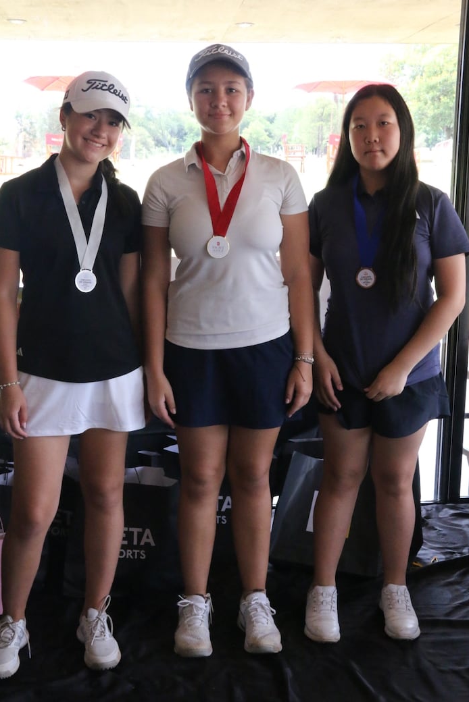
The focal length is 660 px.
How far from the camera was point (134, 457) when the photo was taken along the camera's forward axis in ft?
8.20

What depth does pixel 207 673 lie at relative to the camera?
1.84 metres

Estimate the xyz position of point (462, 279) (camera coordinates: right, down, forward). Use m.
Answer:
(0.64, -0.20, 1.85)

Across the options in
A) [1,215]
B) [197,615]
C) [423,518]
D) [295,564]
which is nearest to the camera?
[1,215]

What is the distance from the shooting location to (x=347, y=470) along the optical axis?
198 cm

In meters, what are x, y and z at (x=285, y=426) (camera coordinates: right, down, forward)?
(0.19, 0.29, 2.51)

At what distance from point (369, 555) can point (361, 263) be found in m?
1.09

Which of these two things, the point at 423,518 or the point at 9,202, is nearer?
the point at 9,202

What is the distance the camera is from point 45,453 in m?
1.71

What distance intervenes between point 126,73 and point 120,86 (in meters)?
1.07

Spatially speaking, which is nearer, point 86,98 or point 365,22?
point 86,98

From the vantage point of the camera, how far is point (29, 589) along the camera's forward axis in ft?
5.91

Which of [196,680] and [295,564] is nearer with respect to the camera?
[196,680]

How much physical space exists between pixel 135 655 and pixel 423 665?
0.83 metres

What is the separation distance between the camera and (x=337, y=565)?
231 centimetres

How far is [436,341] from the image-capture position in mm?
1848

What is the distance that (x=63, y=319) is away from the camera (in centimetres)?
164

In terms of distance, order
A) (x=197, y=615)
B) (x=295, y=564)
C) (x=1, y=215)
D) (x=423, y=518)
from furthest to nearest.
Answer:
(x=423, y=518) → (x=295, y=564) → (x=197, y=615) → (x=1, y=215)

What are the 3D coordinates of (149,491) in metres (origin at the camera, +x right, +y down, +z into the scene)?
(-0.28, 0.47, 2.20)

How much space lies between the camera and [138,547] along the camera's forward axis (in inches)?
87.8

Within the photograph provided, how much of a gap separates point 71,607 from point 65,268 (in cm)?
118

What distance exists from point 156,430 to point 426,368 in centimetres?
107

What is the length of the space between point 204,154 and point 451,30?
1.54 m
